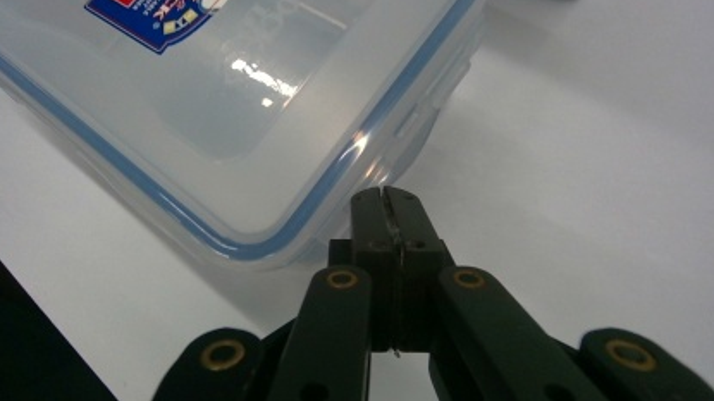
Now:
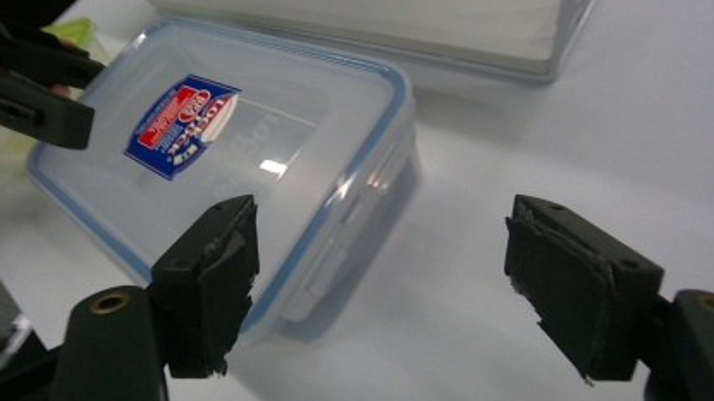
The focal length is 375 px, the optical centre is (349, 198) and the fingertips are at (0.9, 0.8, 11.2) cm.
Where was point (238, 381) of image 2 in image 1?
[225, 298]
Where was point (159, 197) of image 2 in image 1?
[142, 74]
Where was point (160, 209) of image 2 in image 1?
[145, 91]
